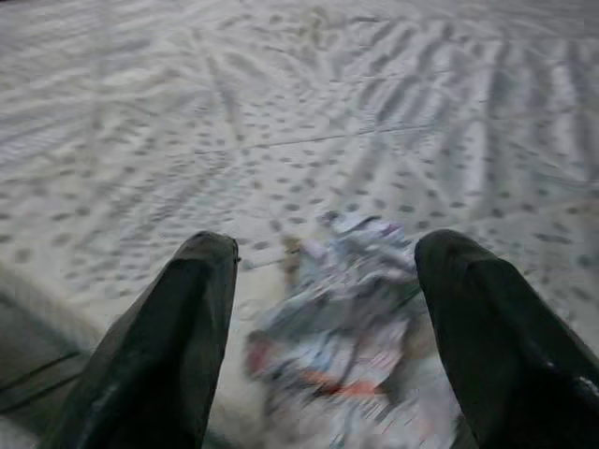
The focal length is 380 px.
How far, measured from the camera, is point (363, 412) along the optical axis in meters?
0.117

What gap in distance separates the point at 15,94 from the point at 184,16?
0.892 ft

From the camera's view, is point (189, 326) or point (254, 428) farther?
point (254, 428)

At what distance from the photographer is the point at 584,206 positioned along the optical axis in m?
0.219

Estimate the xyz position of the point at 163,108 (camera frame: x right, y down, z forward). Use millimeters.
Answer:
(-104, -89, 295)

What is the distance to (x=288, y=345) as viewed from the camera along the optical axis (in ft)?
0.424

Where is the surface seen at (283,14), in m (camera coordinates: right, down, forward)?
(-0.020, -0.291, 0.529)

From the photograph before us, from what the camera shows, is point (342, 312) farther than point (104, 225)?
No

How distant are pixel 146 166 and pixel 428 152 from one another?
0.183m

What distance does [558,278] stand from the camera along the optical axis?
17.6cm

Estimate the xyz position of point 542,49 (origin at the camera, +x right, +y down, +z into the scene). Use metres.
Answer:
(0.295, -0.209, 0.456)

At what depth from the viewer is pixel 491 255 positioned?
0.263 ft

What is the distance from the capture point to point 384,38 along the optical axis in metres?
0.457

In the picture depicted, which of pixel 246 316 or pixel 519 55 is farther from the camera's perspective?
pixel 519 55

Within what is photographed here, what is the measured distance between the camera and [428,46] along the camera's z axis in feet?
1.446

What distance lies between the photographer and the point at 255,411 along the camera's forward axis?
0.130 meters

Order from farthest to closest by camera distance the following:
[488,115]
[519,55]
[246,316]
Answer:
[519,55] → [488,115] → [246,316]

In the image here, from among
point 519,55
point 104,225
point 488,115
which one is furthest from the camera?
point 519,55

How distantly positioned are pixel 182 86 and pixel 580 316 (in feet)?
1.038

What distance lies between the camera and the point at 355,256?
0.489 ft

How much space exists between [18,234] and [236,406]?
0.141 metres

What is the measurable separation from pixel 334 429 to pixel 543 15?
717 millimetres

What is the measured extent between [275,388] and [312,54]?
1.195 ft
